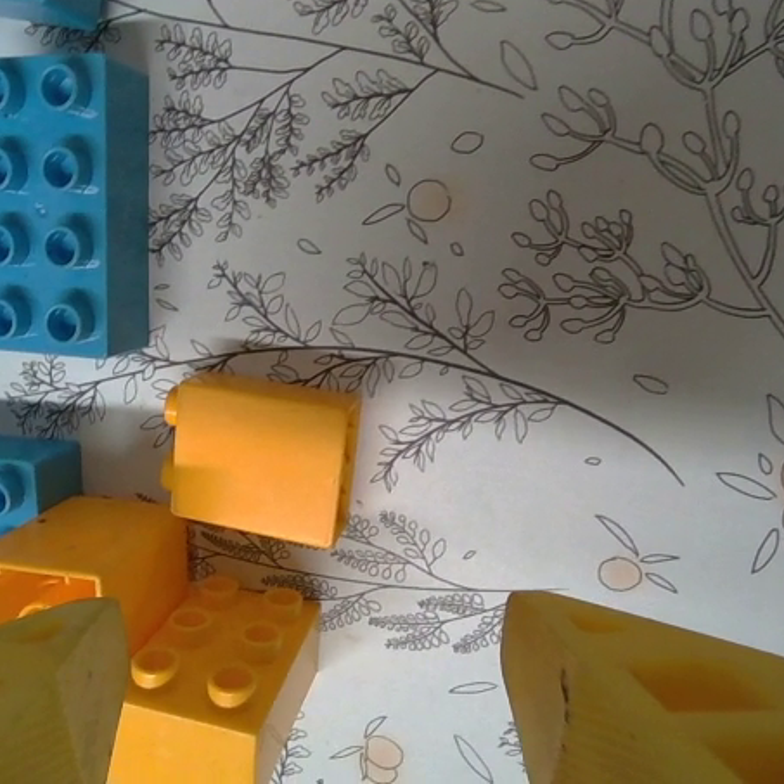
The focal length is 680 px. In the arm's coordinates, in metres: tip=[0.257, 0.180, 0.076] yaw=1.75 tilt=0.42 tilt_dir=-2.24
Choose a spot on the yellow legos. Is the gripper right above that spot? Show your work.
Yellow legos: pixel (267, 459)
Going straight down, the gripper lands at: (390, 488)
Error right in the image: about -0.024 m
Error up in the image: about 0.009 m
Image right, in the arm's axes = (cos(yaw), sin(yaw)) = (cos(1.75), sin(1.75)) = (-0.178, 0.984)
Image up, in the arm's axes = (-sin(yaw), cos(yaw)) = (-0.984, -0.178)
Move = error right * image right + error up * image up = -0.024 * (-0.178, 0.984) + 0.009 * (-0.984, -0.178) = (-0.005, -0.025) m
Target = tip + move = (0.257, 0.180) + (-0.005, -0.025) = (0.252, 0.155) m
Length of the move = sqrt((-0.005)^2 + (-0.025)^2) = 0.025 m
Lined up (within 0.02 m)? 0.025 >= 0.02, so no
